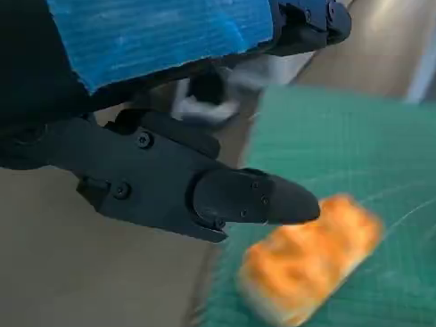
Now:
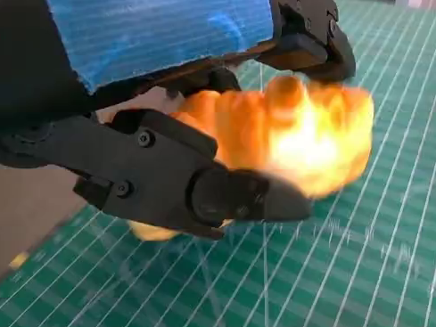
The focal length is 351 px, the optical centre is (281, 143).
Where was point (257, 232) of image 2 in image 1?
hidden
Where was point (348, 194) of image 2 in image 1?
hidden
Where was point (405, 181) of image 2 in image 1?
hidden
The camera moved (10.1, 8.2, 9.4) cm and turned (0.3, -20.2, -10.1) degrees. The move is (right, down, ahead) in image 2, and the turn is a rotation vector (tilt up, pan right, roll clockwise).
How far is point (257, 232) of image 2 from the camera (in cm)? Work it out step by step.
In image 1: hidden, so can't triangulate
Estimated depth ≈ 15.0 cm
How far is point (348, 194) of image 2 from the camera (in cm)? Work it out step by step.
In image 1: hidden, so can't triangulate
Estimated depth ≈ 16.4 cm
